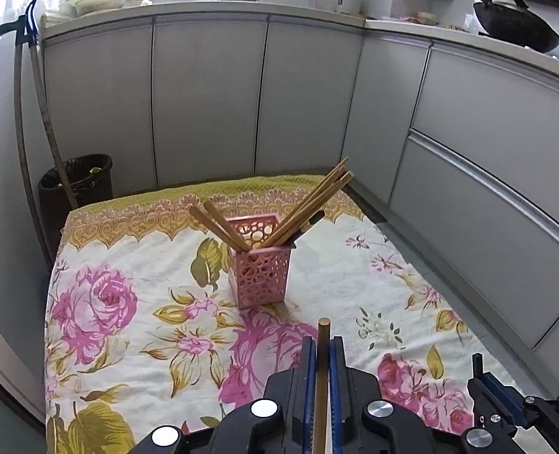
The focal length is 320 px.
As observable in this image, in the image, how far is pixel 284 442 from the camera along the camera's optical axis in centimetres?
6.3

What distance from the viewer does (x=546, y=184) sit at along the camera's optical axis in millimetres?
549

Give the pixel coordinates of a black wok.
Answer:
[516,20]

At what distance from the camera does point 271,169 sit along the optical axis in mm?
1350

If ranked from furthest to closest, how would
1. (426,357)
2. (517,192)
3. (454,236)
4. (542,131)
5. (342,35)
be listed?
(342,35), (454,236), (517,192), (542,131), (426,357)

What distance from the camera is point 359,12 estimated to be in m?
1.424

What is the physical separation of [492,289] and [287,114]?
0.975 metres

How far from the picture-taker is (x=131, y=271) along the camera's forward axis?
457 mm

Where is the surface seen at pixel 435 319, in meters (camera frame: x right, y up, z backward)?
(0.226, -0.132, -0.410)

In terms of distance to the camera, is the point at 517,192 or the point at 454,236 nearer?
the point at 517,192

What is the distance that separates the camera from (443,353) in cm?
35.8

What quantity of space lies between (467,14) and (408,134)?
0.898m

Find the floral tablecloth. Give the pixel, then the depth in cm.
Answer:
(119,345), 35.1 cm

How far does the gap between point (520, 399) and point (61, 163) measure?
886 mm

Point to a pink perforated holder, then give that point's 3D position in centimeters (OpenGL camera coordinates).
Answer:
(257,273), at (-2.8, -5.6, -39.1)

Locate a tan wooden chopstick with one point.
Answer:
(321,427)

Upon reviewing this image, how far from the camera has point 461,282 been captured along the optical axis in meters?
0.861

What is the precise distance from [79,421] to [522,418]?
1.370ft

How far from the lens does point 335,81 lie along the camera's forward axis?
1.200 meters

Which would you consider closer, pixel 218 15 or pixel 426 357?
pixel 426 357

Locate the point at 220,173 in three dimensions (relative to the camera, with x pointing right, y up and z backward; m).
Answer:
(-0.244, 0.219, -1.274)
